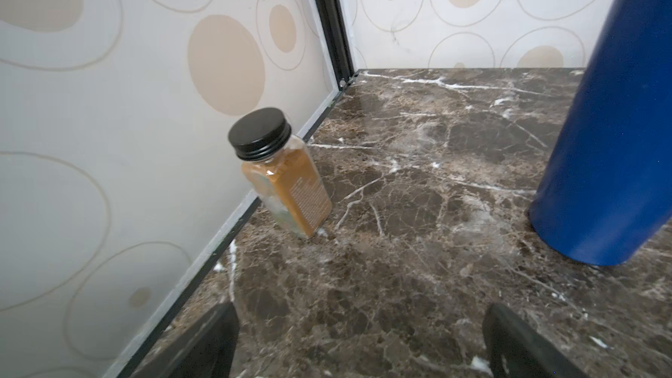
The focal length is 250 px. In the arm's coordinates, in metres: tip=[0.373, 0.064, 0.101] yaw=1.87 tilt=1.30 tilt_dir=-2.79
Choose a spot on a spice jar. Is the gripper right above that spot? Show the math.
Spice jar: pixel (285, 179)
Going straight down, the gripper lands at: (386, 376)
Error right in the image ≈ -0.059 m
Error up in the image ≈ 0.103 m
Image right, in the arm's axes = (cos(yaw), sin(yaw)) = (cos(1.87), sin(1.87)) = (-0.295, 0.956)
Image up, in the arm's axes = (-sin(yaw), cos(yaw)) = (-0.956, -0.295)
Move = error right * image right + error up * image up = -0.059 * (-0.295, 0.956) + 0.103 * (-0.956, -0.295) = (-0.081, -0.087) m
New position = tip + move = (0.373, 0.064) + (-0.081, -0.087) = (0.292, -0.023) m
Distance to move = sqrt((-0.081)^2 + (-0.087)^2) = 0.119 m
Lined up (within 0.02 m)? 0.119 >= 0.02, so no
